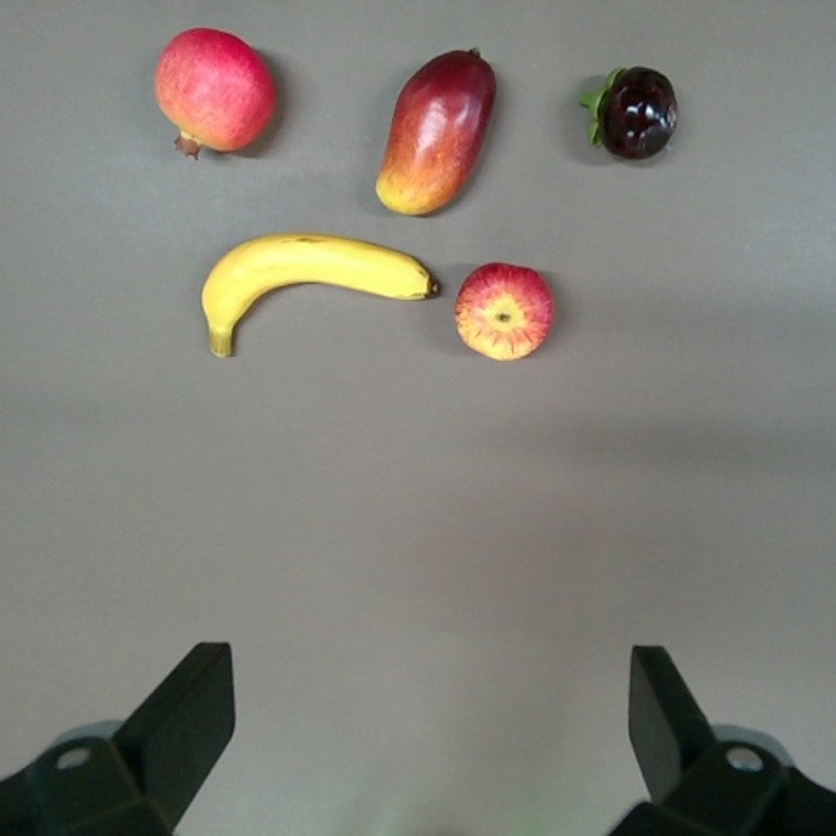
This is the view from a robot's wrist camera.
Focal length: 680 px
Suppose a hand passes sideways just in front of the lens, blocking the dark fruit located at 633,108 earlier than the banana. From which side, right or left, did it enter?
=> right
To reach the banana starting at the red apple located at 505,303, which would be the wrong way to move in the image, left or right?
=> right
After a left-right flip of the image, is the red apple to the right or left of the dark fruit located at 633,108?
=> right
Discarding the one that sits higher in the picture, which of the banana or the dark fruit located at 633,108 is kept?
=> the banana
